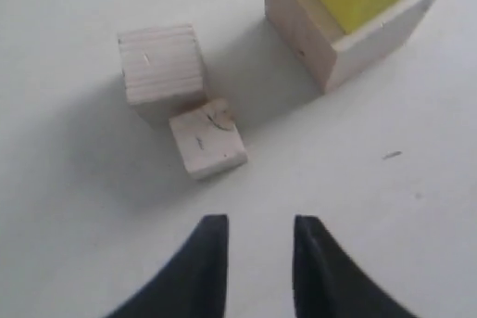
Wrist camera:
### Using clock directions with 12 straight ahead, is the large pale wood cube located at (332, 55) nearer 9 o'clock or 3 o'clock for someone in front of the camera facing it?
9 o'clock

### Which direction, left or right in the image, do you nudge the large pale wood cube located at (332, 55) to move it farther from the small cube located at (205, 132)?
right

